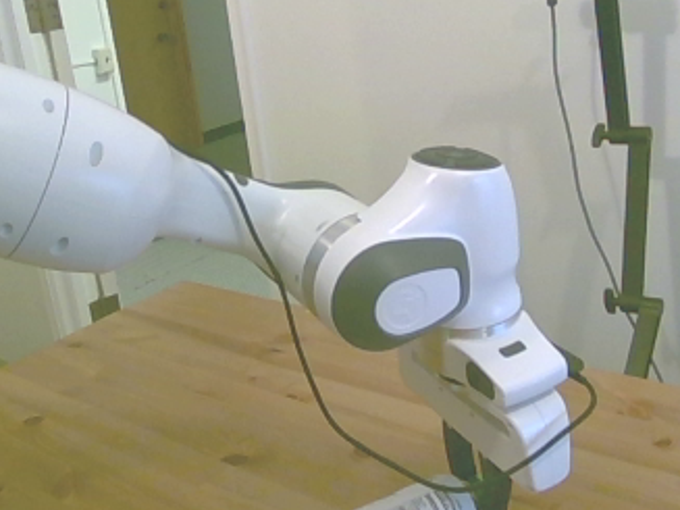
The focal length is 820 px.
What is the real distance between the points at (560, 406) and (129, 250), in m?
0.344
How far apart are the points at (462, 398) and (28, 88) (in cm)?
43.1
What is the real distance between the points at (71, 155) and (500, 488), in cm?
47.6
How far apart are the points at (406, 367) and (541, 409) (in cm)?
17.8
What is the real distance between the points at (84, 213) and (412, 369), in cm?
40.6
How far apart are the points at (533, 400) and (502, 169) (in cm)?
17.4
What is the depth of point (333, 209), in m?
0.628
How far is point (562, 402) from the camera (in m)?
0.615
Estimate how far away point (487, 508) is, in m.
0.708
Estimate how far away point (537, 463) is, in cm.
60.6
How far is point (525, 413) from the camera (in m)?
0.605
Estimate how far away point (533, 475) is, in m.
0.609
